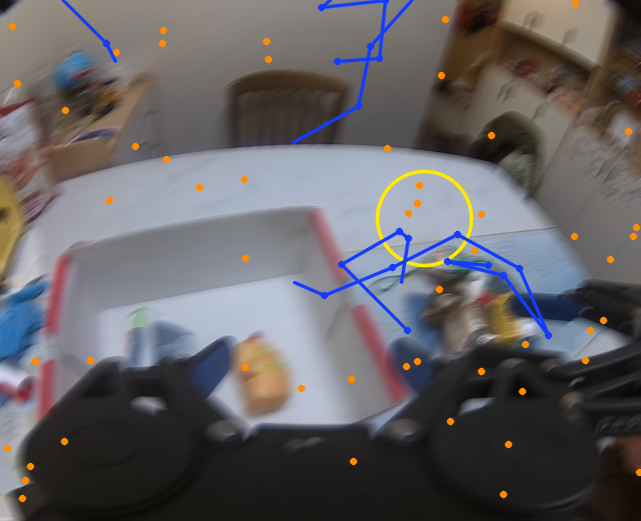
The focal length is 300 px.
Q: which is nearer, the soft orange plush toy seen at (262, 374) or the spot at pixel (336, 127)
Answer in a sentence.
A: It's the soft orange plush toy seen at (262, 374).
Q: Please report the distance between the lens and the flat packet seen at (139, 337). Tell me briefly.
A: About 22.8 centimetres from the camera.
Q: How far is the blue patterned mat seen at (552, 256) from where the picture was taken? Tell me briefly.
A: 50.4 centimetres, roughly.
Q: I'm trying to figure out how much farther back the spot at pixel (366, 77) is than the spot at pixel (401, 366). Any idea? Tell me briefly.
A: Around 93.6 centimetres deeper.
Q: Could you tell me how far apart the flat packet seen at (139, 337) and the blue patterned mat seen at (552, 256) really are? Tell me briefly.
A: approx 74.1 centimetres
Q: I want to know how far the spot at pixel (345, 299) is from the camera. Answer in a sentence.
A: It's 25.6 centimetres away.
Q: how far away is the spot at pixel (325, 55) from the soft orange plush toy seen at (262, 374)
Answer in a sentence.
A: My estimate is 117.2 centimetres.
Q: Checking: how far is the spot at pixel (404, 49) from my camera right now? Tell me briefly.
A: About 97.5 centimetres from the camera.
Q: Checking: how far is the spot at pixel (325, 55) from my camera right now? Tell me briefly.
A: Looks like 94.0 centimetres.
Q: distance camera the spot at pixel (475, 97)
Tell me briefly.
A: 203.2 centimetres.
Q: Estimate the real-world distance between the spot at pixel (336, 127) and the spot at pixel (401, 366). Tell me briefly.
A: Somewhere around 113.1 centimetres.
